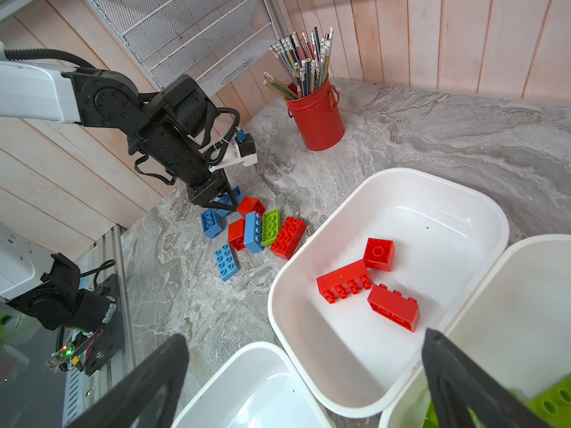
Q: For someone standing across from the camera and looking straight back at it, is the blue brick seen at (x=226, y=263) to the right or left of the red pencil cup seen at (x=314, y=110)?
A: right
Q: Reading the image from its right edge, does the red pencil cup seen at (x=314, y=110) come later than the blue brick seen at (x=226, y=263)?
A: no
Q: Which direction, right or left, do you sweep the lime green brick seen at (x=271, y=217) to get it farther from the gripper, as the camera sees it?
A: left
